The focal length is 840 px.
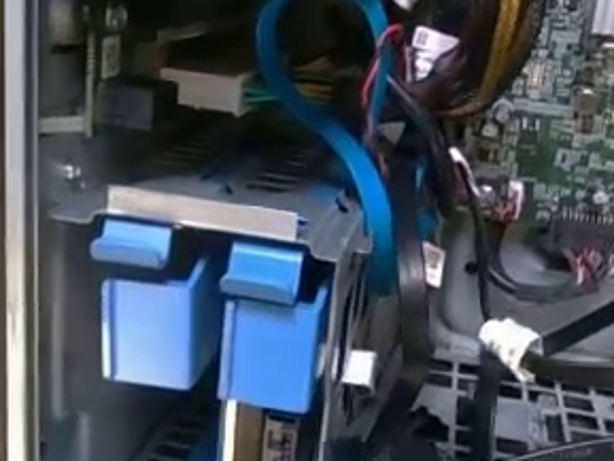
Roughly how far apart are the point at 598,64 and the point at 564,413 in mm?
124

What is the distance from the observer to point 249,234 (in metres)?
0.185

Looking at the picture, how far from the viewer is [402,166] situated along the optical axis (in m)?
0.234

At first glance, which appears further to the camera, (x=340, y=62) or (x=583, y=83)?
(x=583, y=83)

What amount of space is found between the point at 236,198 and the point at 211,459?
13.5cm

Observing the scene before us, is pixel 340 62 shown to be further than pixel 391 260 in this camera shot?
Yes

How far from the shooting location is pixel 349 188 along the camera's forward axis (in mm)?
228

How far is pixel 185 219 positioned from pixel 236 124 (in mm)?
72

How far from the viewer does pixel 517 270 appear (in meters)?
0.320

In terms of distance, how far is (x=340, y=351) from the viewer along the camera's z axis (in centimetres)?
21.4

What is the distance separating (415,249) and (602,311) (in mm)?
113

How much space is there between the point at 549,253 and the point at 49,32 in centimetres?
20.4

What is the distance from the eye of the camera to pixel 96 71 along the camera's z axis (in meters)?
0.196

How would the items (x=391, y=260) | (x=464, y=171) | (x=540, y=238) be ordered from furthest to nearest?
(x=540, y=238) > (x=464, y=171) > (x=391, y=260)

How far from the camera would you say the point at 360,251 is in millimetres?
212

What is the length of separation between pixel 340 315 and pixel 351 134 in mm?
56

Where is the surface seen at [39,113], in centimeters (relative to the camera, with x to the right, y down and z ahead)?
(-5.8, -2.5, 18.2)

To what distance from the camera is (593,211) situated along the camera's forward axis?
0.302 metres

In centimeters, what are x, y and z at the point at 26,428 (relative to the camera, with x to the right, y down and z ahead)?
(-6.6, 4.6, 19.7)

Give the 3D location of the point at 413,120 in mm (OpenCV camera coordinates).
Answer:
(29, -30, 227)

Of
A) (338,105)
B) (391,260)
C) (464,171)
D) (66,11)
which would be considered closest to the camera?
(66,11)

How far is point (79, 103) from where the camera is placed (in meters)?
0.197

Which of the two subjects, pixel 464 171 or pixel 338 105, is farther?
pixel 464 171
